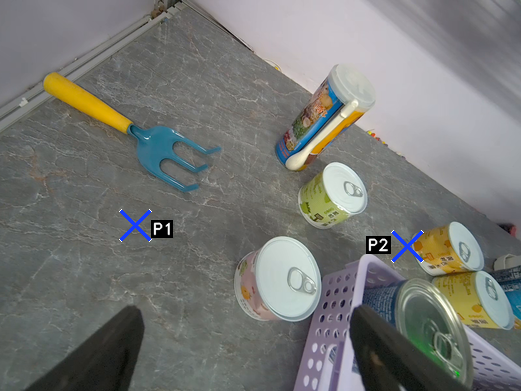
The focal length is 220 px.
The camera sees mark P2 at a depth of forty-two centimetres.
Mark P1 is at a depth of twenty-four centimetres.
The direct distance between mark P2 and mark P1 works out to forty-five centimetres.
